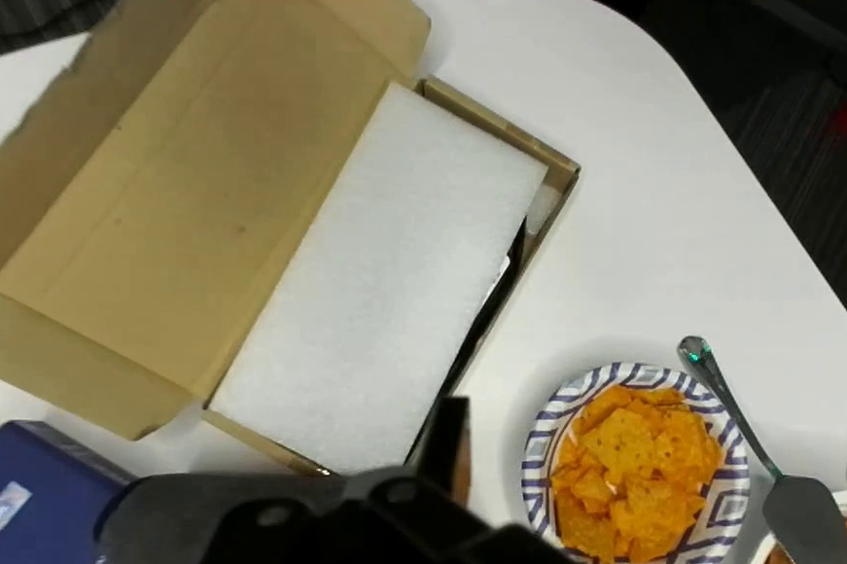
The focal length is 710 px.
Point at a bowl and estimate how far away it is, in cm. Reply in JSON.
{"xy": [697, 554], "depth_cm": 45.2}
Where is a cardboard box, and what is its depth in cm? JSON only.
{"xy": [126, 221], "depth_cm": 39.3}
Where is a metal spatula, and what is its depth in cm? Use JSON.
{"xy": [801, 508], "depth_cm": 43.4}
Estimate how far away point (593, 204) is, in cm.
50.5
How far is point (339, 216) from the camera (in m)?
0.438
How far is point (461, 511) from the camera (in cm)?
11.0
